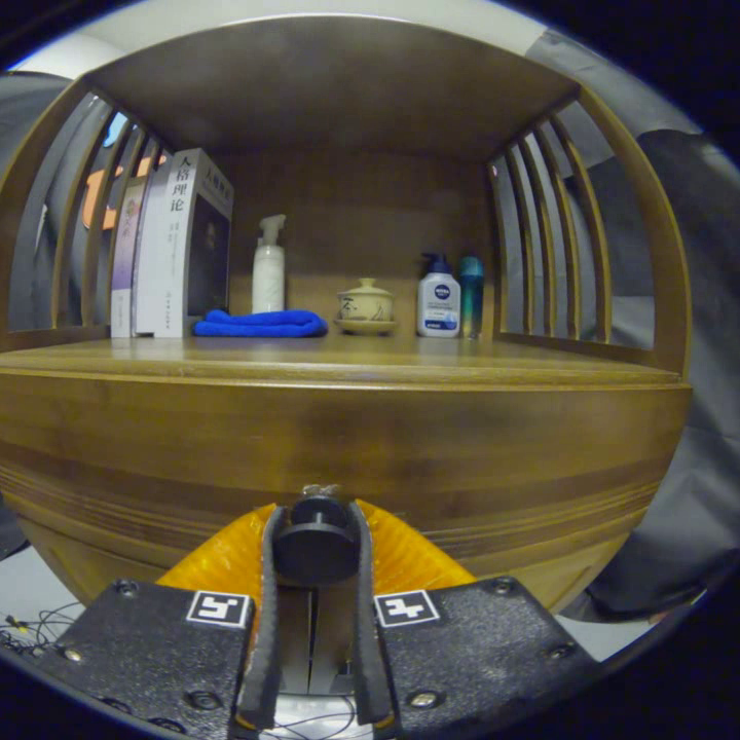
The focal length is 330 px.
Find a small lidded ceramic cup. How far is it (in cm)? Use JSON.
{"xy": [366, 306], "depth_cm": 39.9}
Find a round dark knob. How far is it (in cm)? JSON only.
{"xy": [315, 537], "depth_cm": 10.2}
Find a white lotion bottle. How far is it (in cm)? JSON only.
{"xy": [438, 298], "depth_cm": 43.5}
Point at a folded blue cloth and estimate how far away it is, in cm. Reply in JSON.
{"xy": [261, 324], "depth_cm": 34.1}
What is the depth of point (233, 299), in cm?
47.8
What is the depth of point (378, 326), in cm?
40.6
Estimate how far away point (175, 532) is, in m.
0.148
